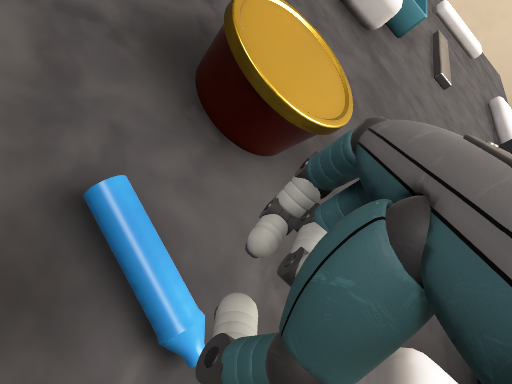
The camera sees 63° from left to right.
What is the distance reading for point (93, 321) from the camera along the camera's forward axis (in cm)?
16.5

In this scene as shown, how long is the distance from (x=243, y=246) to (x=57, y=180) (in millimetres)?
103

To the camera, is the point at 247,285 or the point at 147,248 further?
the point at 247,285

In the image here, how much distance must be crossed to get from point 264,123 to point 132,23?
0.104m

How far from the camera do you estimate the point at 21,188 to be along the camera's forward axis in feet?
0.554

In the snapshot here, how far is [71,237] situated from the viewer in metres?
0.173

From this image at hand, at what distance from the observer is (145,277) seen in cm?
16.9

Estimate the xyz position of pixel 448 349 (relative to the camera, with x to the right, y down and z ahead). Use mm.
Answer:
(154, 126, 333)

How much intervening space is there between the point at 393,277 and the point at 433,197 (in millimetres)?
16

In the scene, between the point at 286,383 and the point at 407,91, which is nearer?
the point at 286,383

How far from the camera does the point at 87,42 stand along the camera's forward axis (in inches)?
8.91

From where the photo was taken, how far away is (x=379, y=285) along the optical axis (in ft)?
0.244

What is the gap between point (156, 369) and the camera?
172 millimetres

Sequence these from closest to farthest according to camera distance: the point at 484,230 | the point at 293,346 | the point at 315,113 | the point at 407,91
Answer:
the point at 484,230 < the point at 293,346 < the point at 315,113 < the point at 407,91

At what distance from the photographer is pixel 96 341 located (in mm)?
162

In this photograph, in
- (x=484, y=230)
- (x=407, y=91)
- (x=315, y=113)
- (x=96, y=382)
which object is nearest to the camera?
(x=484, y=230)

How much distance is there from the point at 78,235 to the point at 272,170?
0.143 meters

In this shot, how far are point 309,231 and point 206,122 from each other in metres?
0.140

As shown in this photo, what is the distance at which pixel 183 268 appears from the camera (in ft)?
0.666

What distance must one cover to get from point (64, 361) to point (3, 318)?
2.6cm

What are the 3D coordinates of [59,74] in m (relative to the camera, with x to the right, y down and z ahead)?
(-0.097, -0.058, 0.205)

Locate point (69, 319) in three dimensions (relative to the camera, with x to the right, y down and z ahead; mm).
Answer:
(-71, 49, 159)
